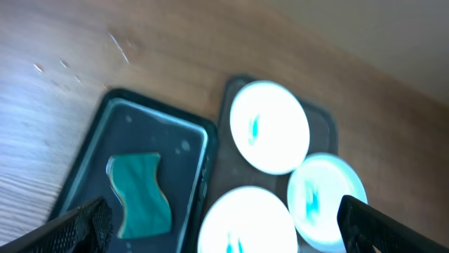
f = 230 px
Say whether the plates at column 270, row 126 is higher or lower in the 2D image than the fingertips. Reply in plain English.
In the 2D image, the plates at column 270, row 126 appears higher than the fingertips.
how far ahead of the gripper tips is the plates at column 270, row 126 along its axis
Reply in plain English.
Moving straight along its axis, the tool tip reaches the level of the plates at column 270, row 126 after 35.2 cm.
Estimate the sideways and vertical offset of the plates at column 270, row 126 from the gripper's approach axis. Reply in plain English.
In the gripper's frame, pointing the fingers straight at the plates at column 270, row 126 calls for a shift of 9.3 cm right and 13.4 cm down.
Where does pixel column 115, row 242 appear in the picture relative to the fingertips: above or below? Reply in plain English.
Pixel column 115, row 242 appears below the fingertips in the picture.
